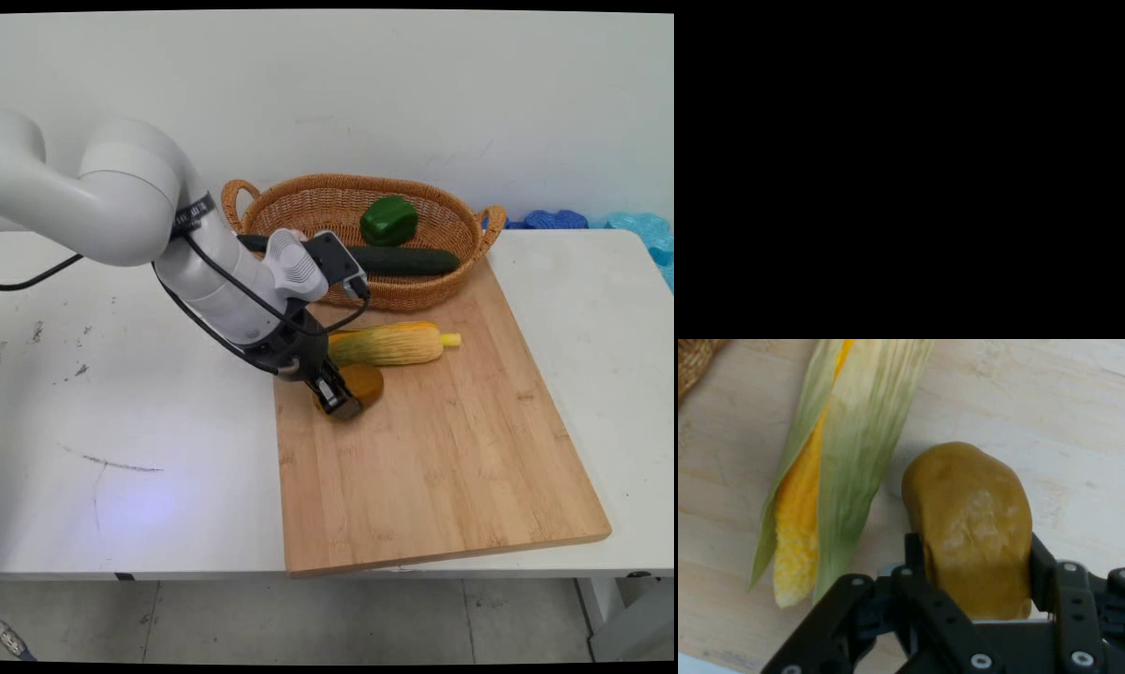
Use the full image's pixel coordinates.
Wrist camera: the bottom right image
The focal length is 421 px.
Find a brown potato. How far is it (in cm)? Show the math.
Location: (975, 527)
Edges: (924, 549), (1031, 516)
Apparent span = √((1031 − 924)² + (549 − 516)²) = 112 px
Real span ≈ 4.6 cm
Depth = focal length × real span / apparent span = 421 × 4.6 / 112 = 17.3 cm
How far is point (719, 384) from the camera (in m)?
0.234
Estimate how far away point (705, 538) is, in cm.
22.0
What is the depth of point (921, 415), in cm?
23.4
